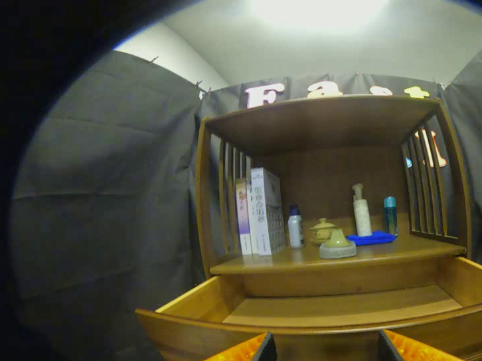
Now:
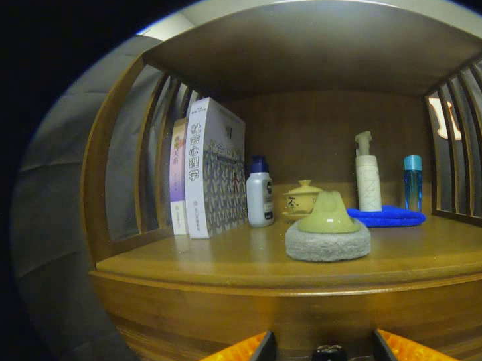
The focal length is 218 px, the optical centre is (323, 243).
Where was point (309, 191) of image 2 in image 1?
[326, 226]
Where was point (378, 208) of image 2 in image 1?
[369, 233]
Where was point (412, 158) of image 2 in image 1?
[389, 199]
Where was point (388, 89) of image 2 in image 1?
[373, 145]
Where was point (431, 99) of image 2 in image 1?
[403, 147]
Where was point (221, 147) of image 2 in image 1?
[271, 200]
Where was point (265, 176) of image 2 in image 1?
[298, 217]
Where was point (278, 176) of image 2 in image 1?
[304, 214]
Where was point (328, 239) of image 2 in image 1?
[337, 249]
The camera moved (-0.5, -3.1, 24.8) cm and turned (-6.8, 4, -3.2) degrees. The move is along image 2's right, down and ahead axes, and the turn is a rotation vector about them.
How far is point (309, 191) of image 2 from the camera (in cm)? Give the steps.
Same point in image 1: (326, 226)
Lens distortion: too large to triangulate
Depth ≈ 34.5 cm
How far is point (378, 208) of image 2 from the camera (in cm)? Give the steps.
Same point in image 1: (369, 233)
Lens distortion: too large to triangulate
Depth ≈ 38.6 cm
